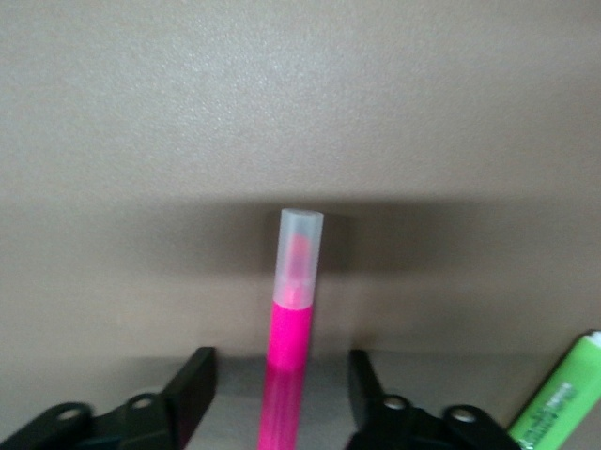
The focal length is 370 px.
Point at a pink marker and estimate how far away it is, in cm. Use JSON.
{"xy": [293, 319], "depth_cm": 13.5}
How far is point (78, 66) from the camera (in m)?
0.127
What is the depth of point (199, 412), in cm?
14.3
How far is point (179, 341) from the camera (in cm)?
14.9
